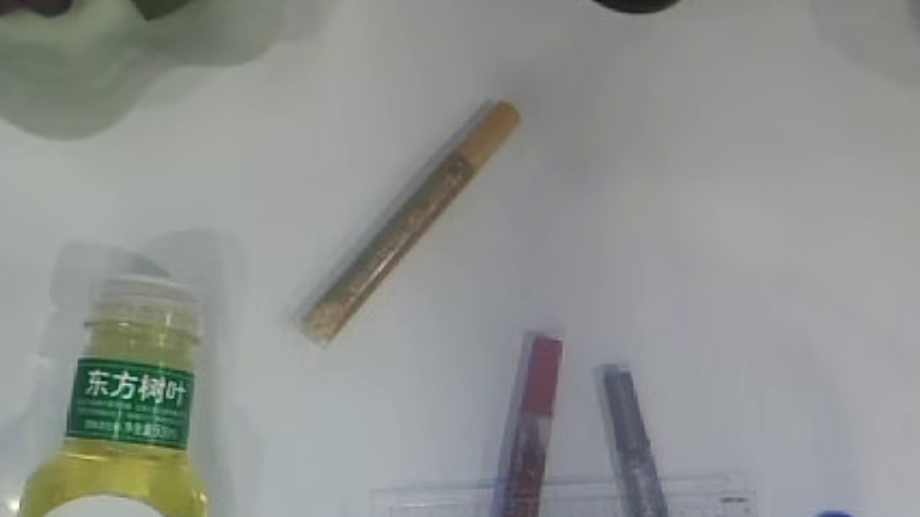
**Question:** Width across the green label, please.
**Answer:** 26 mm

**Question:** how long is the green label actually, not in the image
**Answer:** 39 mm

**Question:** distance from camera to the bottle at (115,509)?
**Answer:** 338 mm

